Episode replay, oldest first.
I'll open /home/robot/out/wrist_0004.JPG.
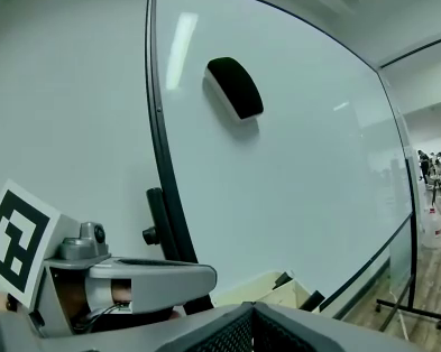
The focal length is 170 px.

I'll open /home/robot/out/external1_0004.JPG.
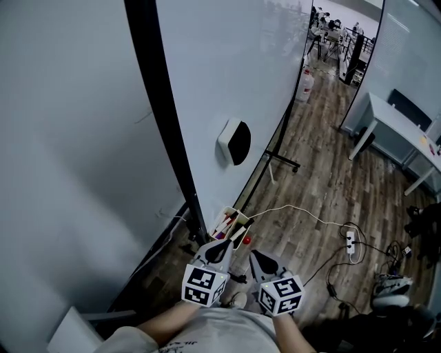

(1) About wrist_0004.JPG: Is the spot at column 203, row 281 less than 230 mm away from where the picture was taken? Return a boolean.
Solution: true
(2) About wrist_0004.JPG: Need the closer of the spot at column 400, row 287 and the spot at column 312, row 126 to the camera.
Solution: the spot at column 312, row 126
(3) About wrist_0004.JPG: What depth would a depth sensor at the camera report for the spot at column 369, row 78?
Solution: 750 mm
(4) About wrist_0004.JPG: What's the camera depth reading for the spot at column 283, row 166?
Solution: 352 mm
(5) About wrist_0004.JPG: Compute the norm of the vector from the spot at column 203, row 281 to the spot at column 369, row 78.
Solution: 1288 mm
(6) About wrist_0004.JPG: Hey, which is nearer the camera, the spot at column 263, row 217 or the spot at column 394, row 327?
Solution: the spot at column 263, row 217
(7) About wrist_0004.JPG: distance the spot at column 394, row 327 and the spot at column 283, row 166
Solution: 1537 mm
